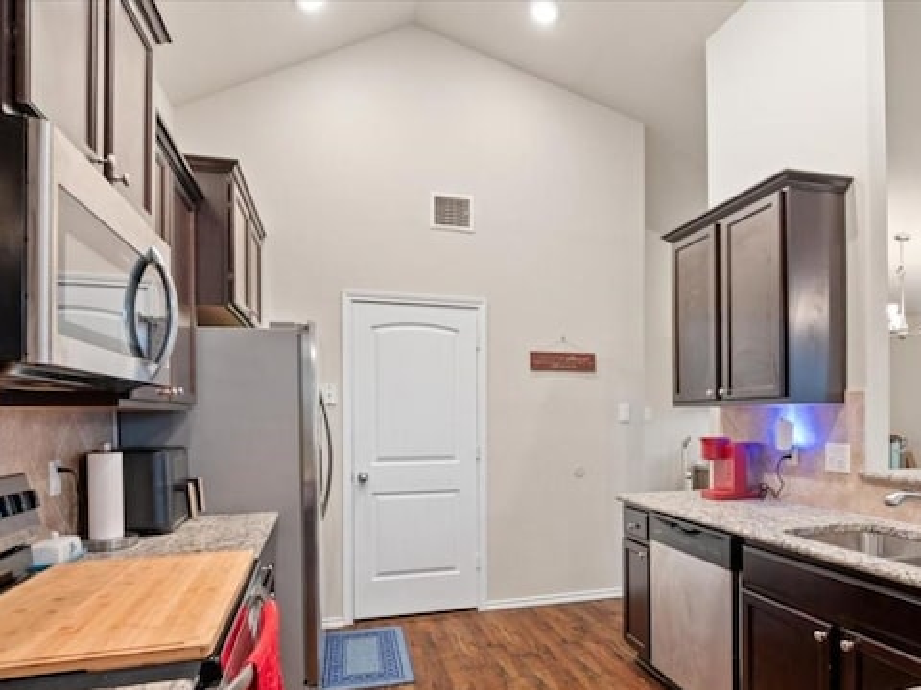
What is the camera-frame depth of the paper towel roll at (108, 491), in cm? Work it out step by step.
Edges: (105, 450), (107, 543)
Actual size across the view ≈ 32.6 cm
Size in pixels = √((107 - 105)² + (543 - 450)²) = 93 px
Focal length ≈ 600 px
Depth = focal length · actual size / size in pixels = 600 · 32.6 / 93 = 210.3 cm
